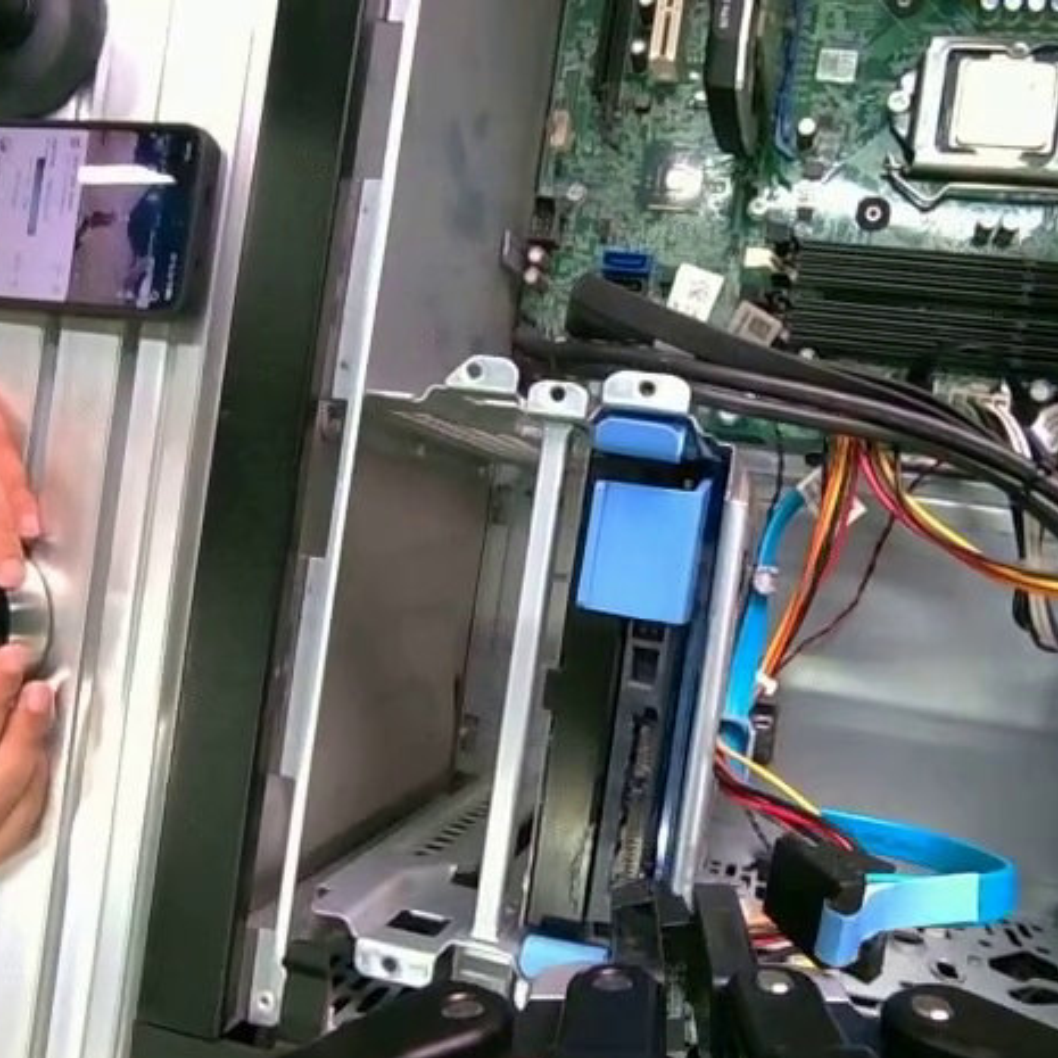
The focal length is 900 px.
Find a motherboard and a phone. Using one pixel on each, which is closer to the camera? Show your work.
Motherboard: at (993, 199), depth ≈ 30.2 cm
Phone: at (71, 217), depth ≈ 37.4 cm
Compare the depths: 30.2 < 37.4
Answer: motherboard
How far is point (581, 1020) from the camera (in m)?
0.10
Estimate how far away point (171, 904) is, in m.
0.18
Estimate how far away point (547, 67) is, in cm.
32.9
